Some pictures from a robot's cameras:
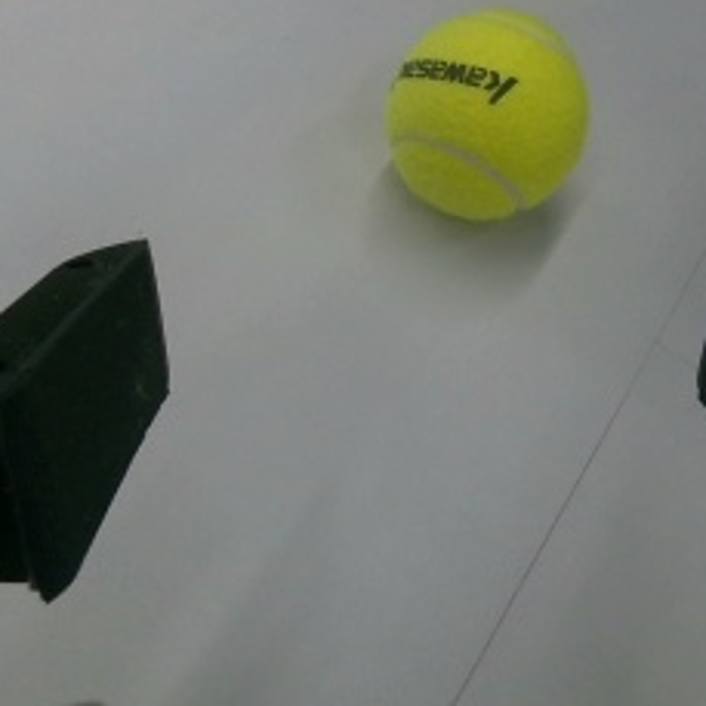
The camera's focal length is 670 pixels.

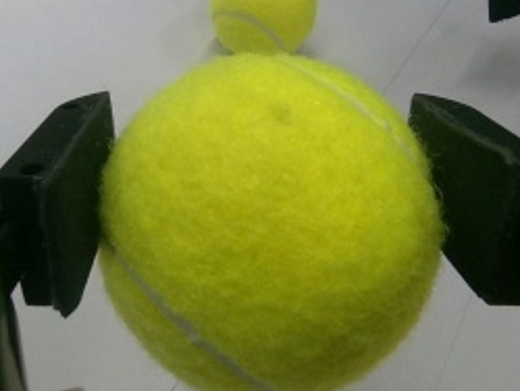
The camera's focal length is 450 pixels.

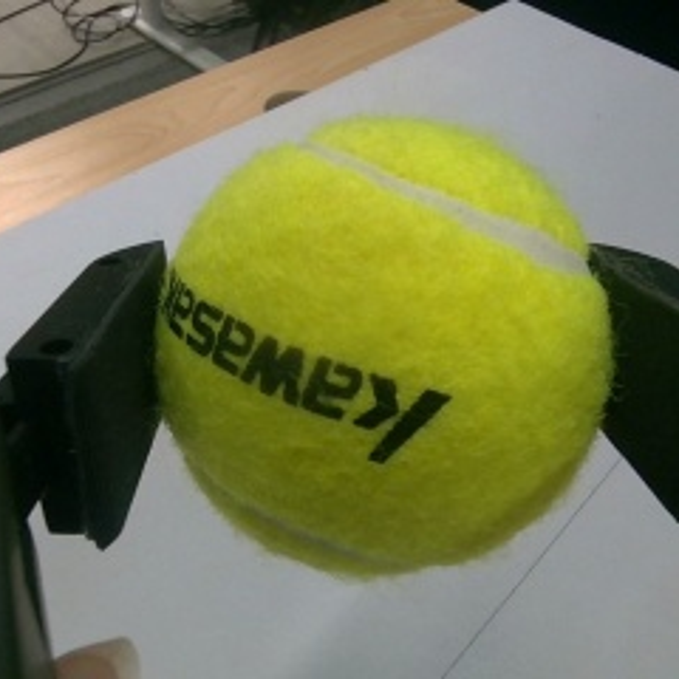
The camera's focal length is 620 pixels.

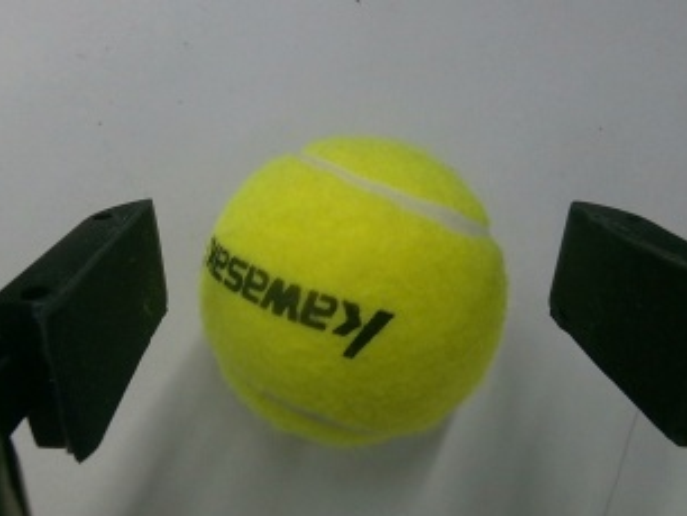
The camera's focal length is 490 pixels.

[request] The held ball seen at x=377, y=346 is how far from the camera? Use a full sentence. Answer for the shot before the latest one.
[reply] The range from the camera to the held ball seen at x=377, y=346 is 79 mm.
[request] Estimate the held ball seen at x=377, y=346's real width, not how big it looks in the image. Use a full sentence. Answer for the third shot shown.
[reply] A grasp on the held ball seen at x=377, y=346 requires a jaw opening of about 68 mm.
